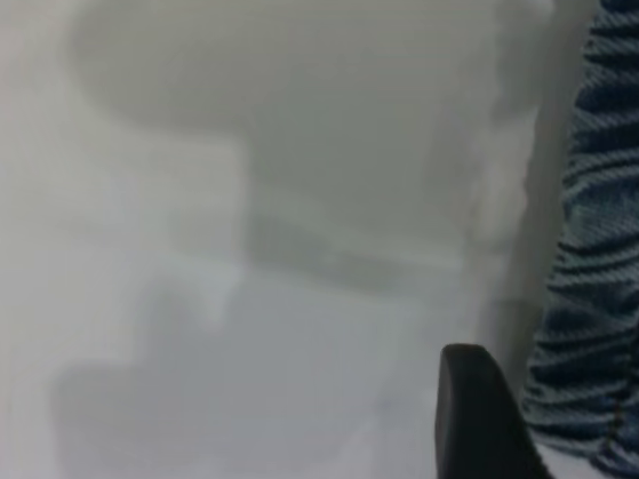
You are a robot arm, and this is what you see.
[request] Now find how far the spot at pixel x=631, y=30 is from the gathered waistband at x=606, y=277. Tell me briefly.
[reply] Looks like 1.7in.
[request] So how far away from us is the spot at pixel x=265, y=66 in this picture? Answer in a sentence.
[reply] The depth is 5.6in.
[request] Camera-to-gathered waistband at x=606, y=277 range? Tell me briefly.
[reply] Estimated at 5.1in.
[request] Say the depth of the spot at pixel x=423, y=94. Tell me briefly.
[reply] About 5.7in from the camera.
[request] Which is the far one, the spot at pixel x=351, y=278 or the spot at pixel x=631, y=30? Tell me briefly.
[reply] The spot at pixel x=351, y=278, I'd say.
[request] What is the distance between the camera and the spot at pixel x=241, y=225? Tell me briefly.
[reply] Around 5.8in.
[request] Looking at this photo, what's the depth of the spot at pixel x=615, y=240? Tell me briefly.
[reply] Approximately 5.0in.
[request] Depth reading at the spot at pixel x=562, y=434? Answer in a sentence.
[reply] The camera is 5.4in from the spot at pixel x=562, y=434.
